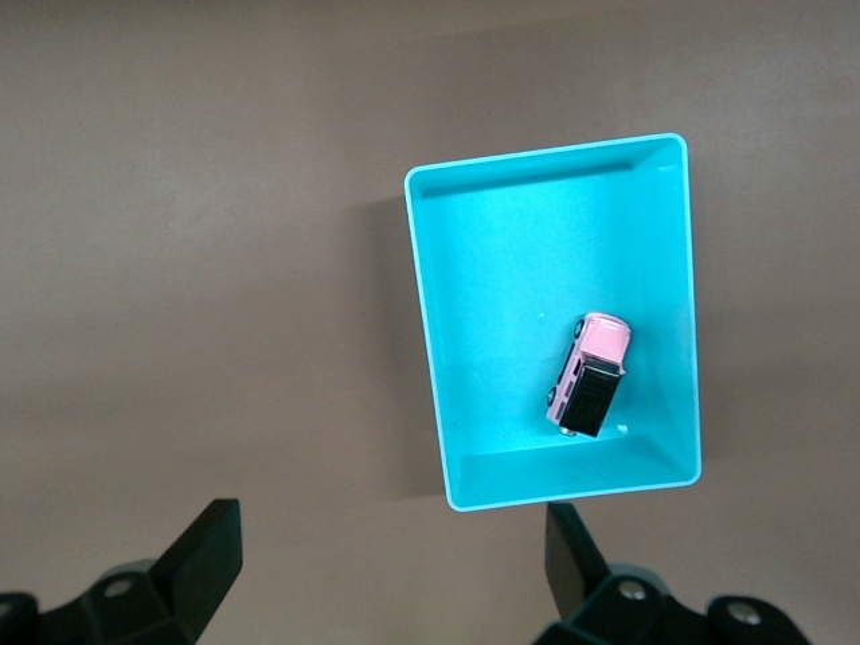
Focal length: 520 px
In reality, the pink jeep toy is 53 millimetres wide.
